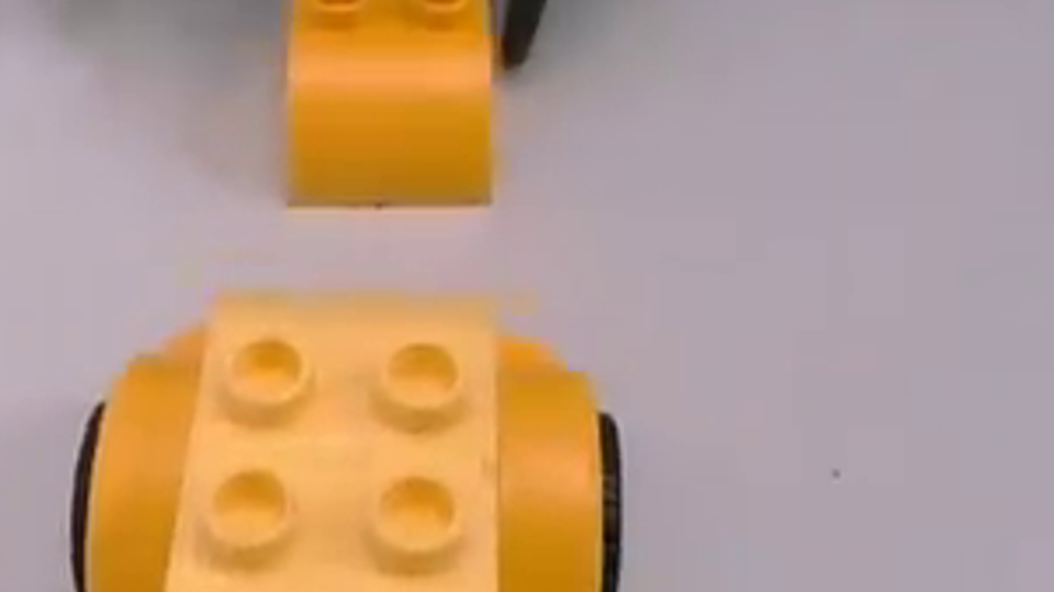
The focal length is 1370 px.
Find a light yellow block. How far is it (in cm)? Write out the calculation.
Location: (341, 485)
Opposite edges: (190, 453), (495, 453)
Apparent size = 495 - 190 = 305 px
Actual size ~ 3.1 cm
Distance = focal length * actual size / apparent size = 1370 * 3.1 / 305 = 13.9 cm
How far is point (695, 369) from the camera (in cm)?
19.7
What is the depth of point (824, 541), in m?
0.178
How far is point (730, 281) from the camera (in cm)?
20.8
